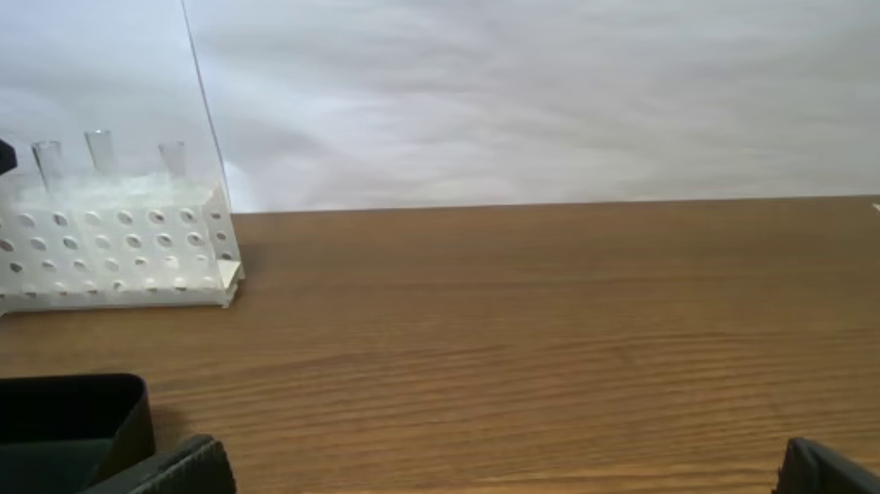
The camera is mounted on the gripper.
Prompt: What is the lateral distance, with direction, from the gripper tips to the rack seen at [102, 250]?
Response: left 31.7 centimetres

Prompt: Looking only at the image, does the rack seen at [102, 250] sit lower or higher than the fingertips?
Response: higher

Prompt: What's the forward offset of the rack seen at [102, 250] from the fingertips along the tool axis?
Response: ~27.8 centimetres

